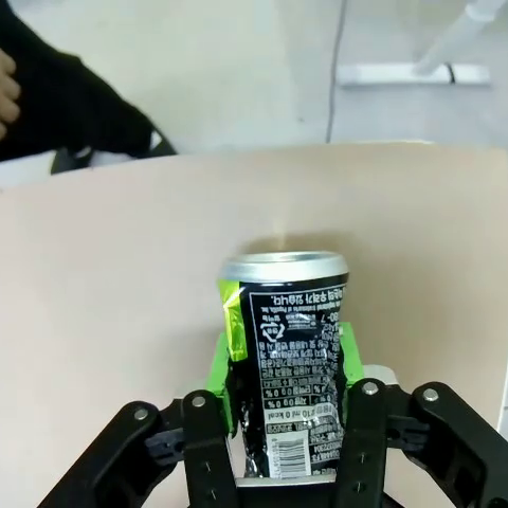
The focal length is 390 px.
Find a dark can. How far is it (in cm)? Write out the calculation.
Pixel: (282, 296)
Endpoints: (233, 366), (342, 363)
Apparent span = √((342 − 233)² + (366 − 363)²) = 109 px
True span ≈ 3.6 cm
Depth = focal length × true span ÷ apparent span = 390 × 3.6 ÷ 109 = 12.9 cm
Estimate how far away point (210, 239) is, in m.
0.154
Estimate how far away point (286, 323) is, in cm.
12.0
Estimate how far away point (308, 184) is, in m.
0.150
